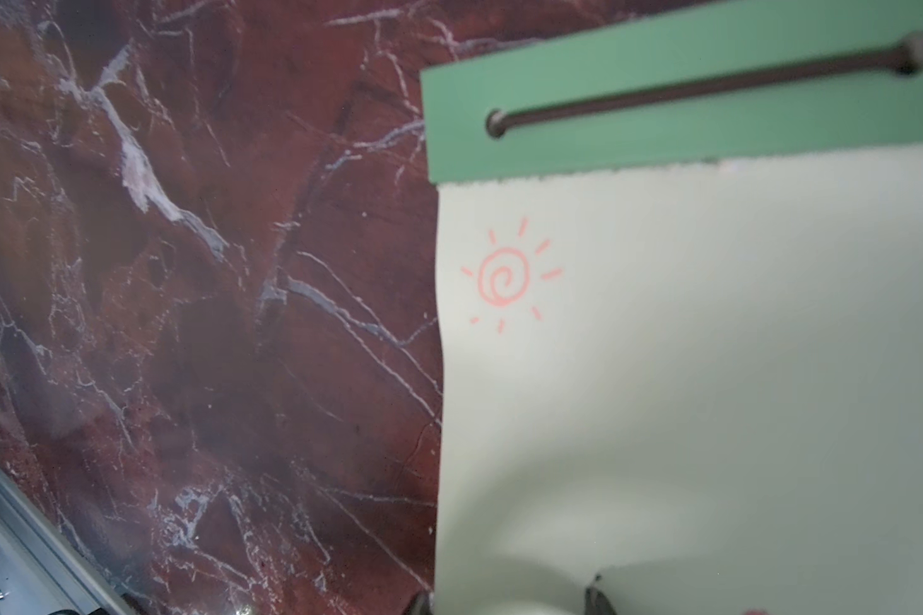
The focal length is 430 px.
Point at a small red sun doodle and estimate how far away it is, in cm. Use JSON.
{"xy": [508, 269], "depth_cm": 8.8}
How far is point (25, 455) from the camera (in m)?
0.298
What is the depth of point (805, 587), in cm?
7.4
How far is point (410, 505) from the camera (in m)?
0.135
